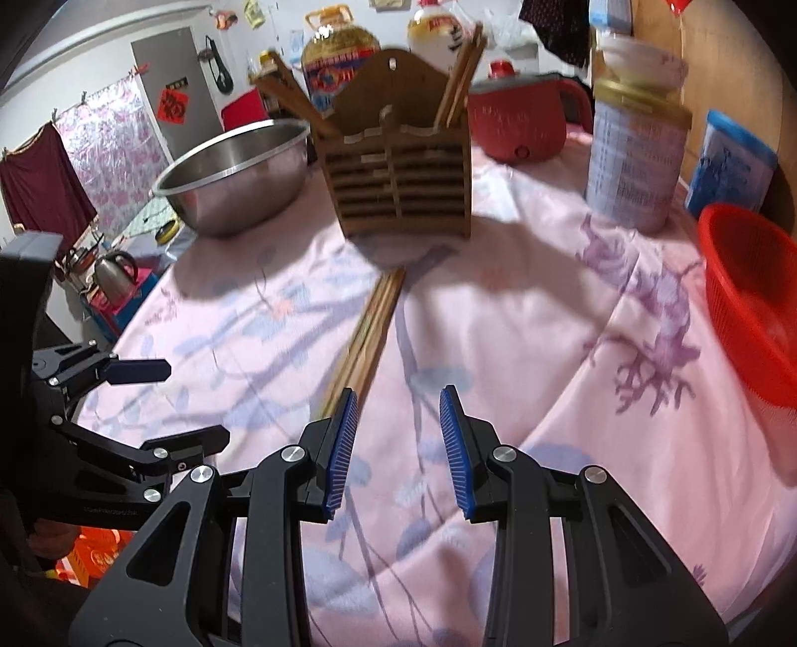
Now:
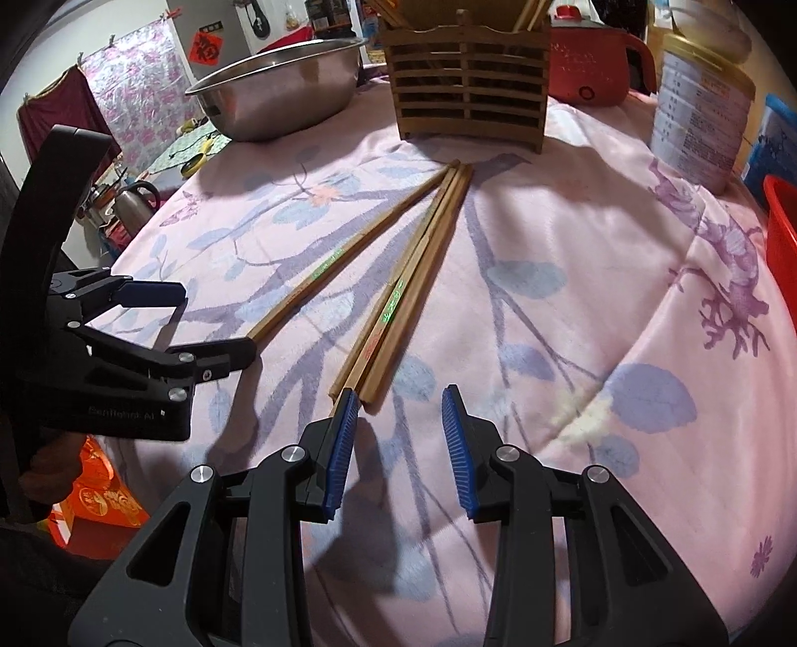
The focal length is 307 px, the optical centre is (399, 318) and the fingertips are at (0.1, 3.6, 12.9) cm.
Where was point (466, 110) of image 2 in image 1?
[398, 210]
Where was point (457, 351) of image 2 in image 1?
[386, 449]
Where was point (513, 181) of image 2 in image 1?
[440, 279]
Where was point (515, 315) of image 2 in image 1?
[431, 416]
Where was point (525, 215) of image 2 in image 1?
[447, 318]
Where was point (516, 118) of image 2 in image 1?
[443, 212]
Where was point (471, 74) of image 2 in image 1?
[398, 176]
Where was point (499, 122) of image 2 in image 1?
[428, 217]
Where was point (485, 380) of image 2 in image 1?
[407, 469]
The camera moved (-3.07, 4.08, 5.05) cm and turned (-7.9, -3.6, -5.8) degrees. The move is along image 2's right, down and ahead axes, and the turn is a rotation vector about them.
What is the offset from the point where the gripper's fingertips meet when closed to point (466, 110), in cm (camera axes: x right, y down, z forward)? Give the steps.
In image 1: (398, 210)
Lens distortion: too large to triangulate
Estimated depth ≈ 22.5 cm
Right of the camera ≈ 6.1 cm
Down from the camera ≈ -18.7 cm
Offset = (right, down, depth) - fingertips = (6.1, -18.7, 22.5) - (0.1, 3.6, 12.9) = (6.0, -22.3, 9.6) cm
Is that point where the fingertips would close? no
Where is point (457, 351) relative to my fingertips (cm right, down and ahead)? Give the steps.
In image 1: (386, 449)
Lens distortion: small
Corrected for the turn = (386, 449) rotated by (7.9, 3.6, 5.8) degrees = (395, 400)
Disparity in x = 395 - 457 = -62 px
Pixels from centre = 395 - 399 = -4 px
Depth = (focal length · move right - pixels from centre · move ahead) / disparity = (307 · (-3.07) - (-4) · 5.05) / (-62) = (-942.49 - (-20.2)) / (-62) = -922.29 / (-62) = 14.9 cm
Right of the camera = (x - centre x) · depth / focal length = (457 - 399) · 14.9 / 307 = 2.8 cm
Down from the camera = (y - centre y) · depth / focal length = (351 - 318) · 14.9 / 307 = 1.6 cm
Offset = (right, down, depth) - fingertips = (2.8, 1.6, 14.9) - (0.1, 3.6, 12.9) = (2.7, -2.0, 2.0) cm
Is that point where the fingertips would close? no
